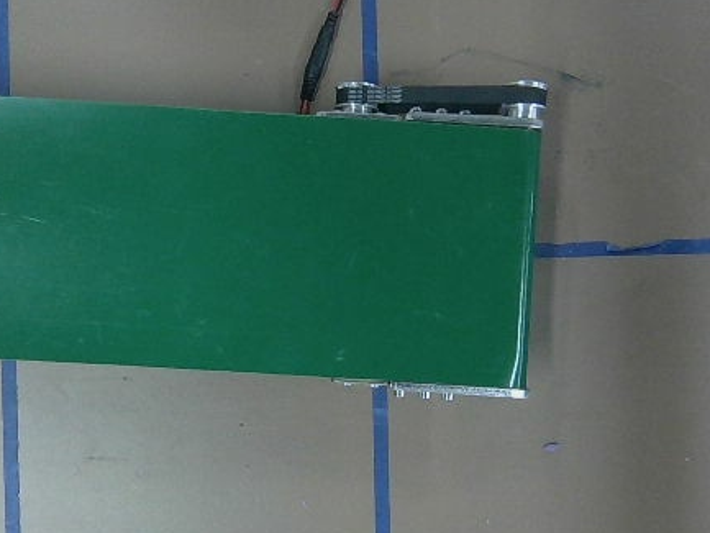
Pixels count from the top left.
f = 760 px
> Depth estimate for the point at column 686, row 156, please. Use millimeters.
around 533 mm
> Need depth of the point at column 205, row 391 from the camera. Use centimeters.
around 49.7 cm
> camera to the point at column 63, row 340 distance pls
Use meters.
around 0.421 m
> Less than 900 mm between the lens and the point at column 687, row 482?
yes
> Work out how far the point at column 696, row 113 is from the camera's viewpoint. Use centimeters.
around 53.5 cm
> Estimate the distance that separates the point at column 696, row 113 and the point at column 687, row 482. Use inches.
around 9.9 in
